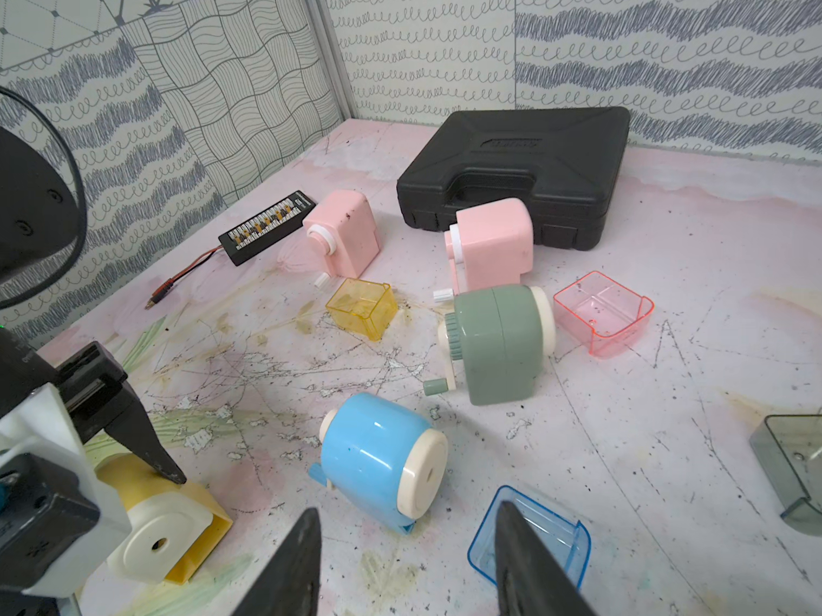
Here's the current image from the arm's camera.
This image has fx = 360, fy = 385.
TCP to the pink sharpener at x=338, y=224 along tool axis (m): 0.33
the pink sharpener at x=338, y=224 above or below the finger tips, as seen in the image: above
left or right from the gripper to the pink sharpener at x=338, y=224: left
